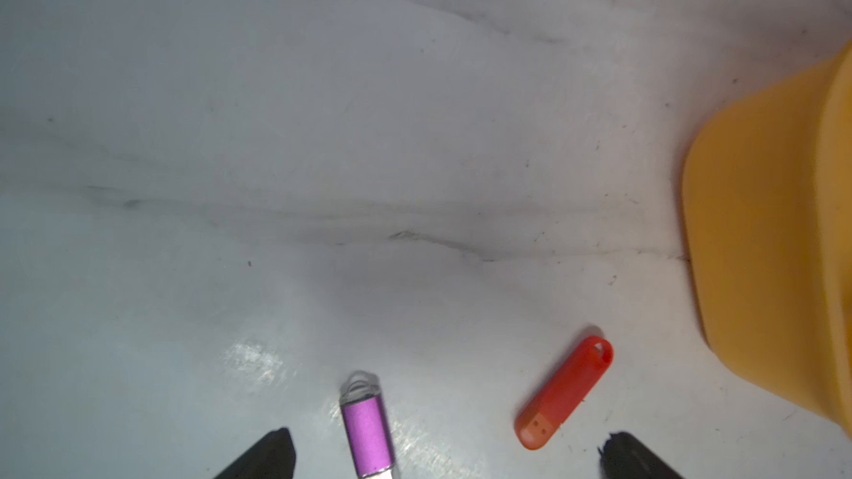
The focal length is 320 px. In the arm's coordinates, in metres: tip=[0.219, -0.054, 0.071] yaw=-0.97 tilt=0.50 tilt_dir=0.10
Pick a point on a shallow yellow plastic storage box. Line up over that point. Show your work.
Shallow yellow plastic storage box: pixel (803, 166)
Where the gripper would land: (424, 379)
Offset right in the image ≈ 0.119 m
Offset up in the image ≈ 0.081 m
Image right, in the arm's axes = (cos(yaw), sin(yaw)) = (cos(-0.97), sin(-0.97)) = (0.565, -0.825)
Image up, in the arm's axes = (-sin(yaw), cos(yaw)) = (0.825, 0.565)
Move = offset right * image right + offset up * image up = 0.119 * (0.565, -0.825) + 0.081 * (0.825, 0.565) = (0.134, -0.052) m
Target = tip + move = (0.219, -0.054) + (0.134, -0.052) = (0.353, -0.106) m
Length of the move = sqrt(0.134^2 + (-0.052)^2) = 0.144 m
Lined up before the move (within 0.02 m)? 0.144 >= 0.02, so no
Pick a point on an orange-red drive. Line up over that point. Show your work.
Orange-red drive: pixel (563, 392)
Where the gripper would land: (424, 379)
Offset right in the image ≈ 0.068 m
Offset up in the image ≈ -0.009 m
Image right, in the arm's axes = (cos(yaw), sin(yaw)) = (cos(-0.97), sin(-0.97)) = (0.565, -0.825)
Image up, in the arm's axes = (-sin(yaw), cos(yaw)) = (0.825, 0.565)
Move = offset right * image right + offset up * image up = 0.068 * (0.565, -0.825) + (-0.009) * (0.825, 0.565) = (0.031, -0.061) m
Target = tip + move = (0.219, -0.054) + (0.031, -0.061) = (0.250, -0.115) m
Length of the move = sqrt(0.031^2 + (-0.061)^2) = 0.068 m
Lined up before the move (within 0.02 m)? 0.068 >= 0.02, so no
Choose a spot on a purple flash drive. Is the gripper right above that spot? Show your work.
Purple flash drive: pixel (362, 402)
Where the gripper would land: (424, 379)
Offset right in the image ≈ -0.027 m
Offset up in the image ≈ -0.006 m
Image right, in the arm's axes = (cos(yaw), sin(yaw)) = (cos(-0.97), sin(-0.97)) = (0.565, -0.825)
Image up, in the arm's axes = (-sin(yaw), cos(yaw)) = (0.825, 0.565)
Move = offset right * image right + offset up * image up = -0.027 * (0.565, -0.825) + (-0.006) * (0.825, 0.565) = (-0.020, 0.019) m
Target = tip + move = (0.219, -0.054) + (-0.020, 0.019) = (0.199, -0.035) m
Length of the move = sqrt((-0.020)^2 + 0.019^2) = 0.028 m
Lined up (within 0.02 m)? 0.028 >= 0.02, so no
